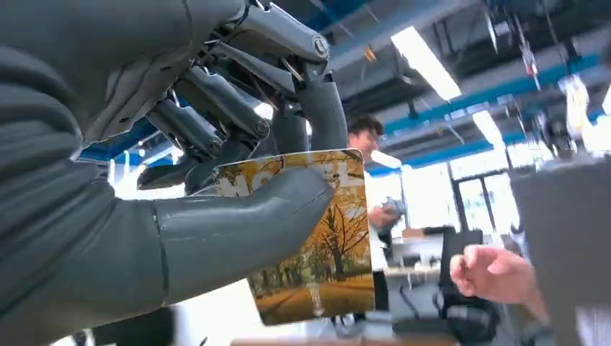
The 3D distance between pixel (571, 243) and pixel (545, 225) comes to 15 millimetres.
The 3D distance between pixel (551, 238) and pixel (585, 208) comes to 24 millimetres.
The 3D distance between pixel (550, 293) and pixel (583, 202) comes to 58 millimetres.
